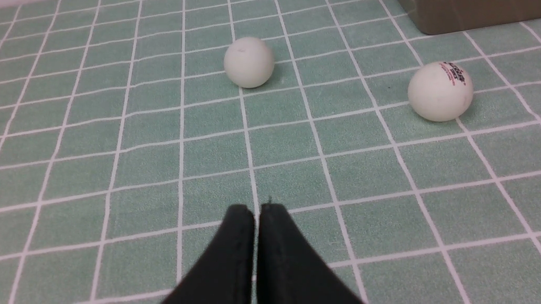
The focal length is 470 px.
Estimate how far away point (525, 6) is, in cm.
38.3
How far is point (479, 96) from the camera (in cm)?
34.3
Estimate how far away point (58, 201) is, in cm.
31.9
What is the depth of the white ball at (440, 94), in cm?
31.1
